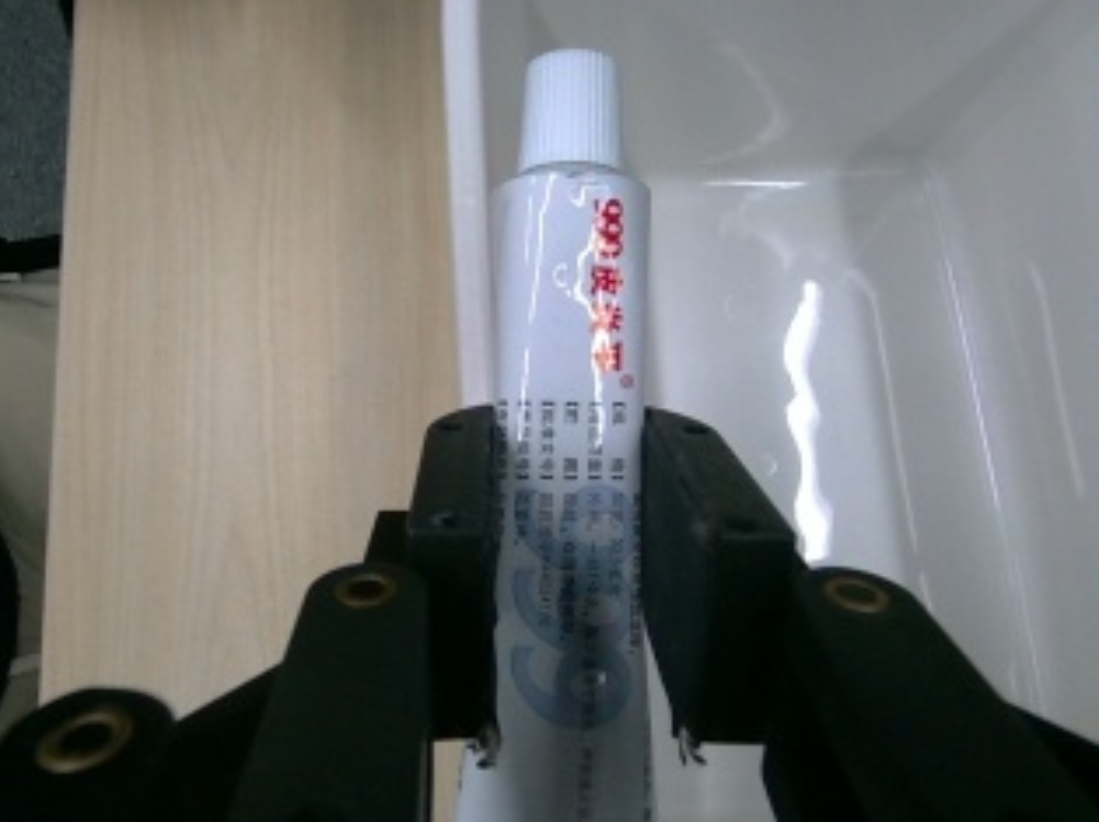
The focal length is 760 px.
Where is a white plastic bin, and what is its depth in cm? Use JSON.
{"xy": [929, 162], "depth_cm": 27.3}
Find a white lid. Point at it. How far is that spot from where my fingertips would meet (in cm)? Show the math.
Where the fingertips would meet: pixel (549, 457), depth ~ 11.2 cm
White lid: pixel (568, 124), depth ~ 11.0 cm
Forward = object depth - fingertip depth = 11.0 - 11.2 = -0.2 cm
Right of the fingertips ~ 0.3 cm
Down from the fingertips ~ -4.8 cm
Total distance = sqrt(forward**2 + right**2 + down**2) = sqrt((-0.2)**2 + 0.3**2 + (-4.8)**2) = 4.8 cm
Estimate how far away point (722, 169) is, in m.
0.280
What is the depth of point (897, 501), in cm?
25.6
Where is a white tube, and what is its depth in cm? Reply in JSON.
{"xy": [565, 781], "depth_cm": 9.0}
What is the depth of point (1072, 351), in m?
0.232
